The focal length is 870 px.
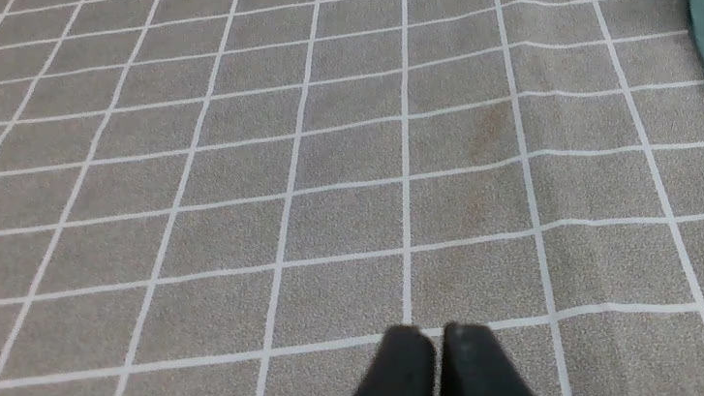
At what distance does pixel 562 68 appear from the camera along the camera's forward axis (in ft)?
1.248

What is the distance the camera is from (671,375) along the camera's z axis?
0.838 ft

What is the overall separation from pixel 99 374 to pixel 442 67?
19.8 cm

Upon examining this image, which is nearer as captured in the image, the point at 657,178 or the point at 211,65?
the point at 657,178

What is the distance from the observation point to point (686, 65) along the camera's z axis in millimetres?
364

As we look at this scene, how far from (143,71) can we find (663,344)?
29.7cm

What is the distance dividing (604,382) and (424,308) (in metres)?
0.065

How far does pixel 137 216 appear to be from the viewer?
1.199ft

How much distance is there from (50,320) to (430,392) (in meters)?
0.263

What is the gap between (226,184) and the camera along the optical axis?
0.369 metres

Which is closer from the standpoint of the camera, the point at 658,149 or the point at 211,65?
the point at 658,149

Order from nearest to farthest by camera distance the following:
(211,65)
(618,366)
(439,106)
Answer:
(618,366)
(439,106)
(211,65)

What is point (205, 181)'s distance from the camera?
1.227ft

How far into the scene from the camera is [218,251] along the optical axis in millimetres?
339

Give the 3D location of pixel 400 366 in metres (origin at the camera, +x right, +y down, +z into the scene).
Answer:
(0.006, 0.019, 0.101)

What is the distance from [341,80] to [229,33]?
0.087m

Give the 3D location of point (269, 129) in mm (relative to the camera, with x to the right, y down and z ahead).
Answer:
(-37, -31, 392)

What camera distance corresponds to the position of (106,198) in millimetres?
379

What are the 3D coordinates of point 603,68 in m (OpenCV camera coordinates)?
(0.110, -0.057, 0.375)

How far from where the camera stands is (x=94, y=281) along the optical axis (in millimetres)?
342

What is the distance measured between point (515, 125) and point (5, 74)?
0.924 ft

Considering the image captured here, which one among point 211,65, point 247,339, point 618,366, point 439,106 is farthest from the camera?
point 211,65

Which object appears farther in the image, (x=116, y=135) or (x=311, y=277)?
(x=116, y=135)
